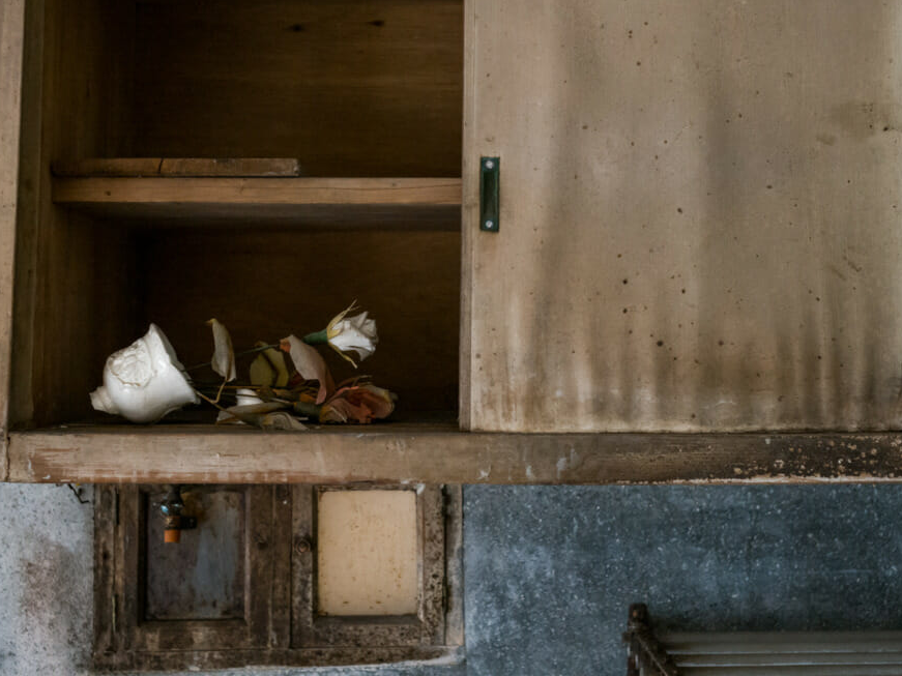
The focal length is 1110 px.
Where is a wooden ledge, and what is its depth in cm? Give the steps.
Location: (272, 202)
Edges: (53, 195), (459, 202)
Size in the image = √((459 - 53)² + (202 - 195)²) = 406 px
True size ≈ 42.4 cm
Distance = focal length · true size / size in the image = 1110 · 42.4 / 406 = 115.9 cm
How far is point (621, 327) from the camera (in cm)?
113.2
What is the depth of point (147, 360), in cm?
119.1
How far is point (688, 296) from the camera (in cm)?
113.5
